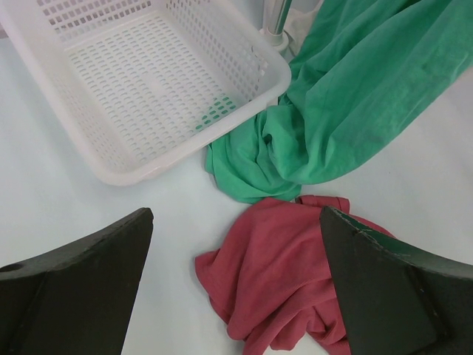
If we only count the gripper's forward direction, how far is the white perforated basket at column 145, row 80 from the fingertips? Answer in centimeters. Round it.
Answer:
34 cm more.
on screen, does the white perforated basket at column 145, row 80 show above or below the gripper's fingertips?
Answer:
The white perforated basket at column 145, row 80 appears above the gripper's fingertips in the image.
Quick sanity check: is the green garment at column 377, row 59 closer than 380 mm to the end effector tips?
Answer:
Yes.
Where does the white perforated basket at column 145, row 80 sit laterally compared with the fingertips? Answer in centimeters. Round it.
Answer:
15 cm left, roughly.
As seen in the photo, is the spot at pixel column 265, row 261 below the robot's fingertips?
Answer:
Yes.
